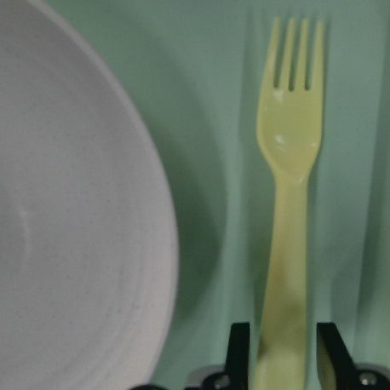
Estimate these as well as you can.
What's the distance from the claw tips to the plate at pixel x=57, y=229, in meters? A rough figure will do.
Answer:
0.10 meters
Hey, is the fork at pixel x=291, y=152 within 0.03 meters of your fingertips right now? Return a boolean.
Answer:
false
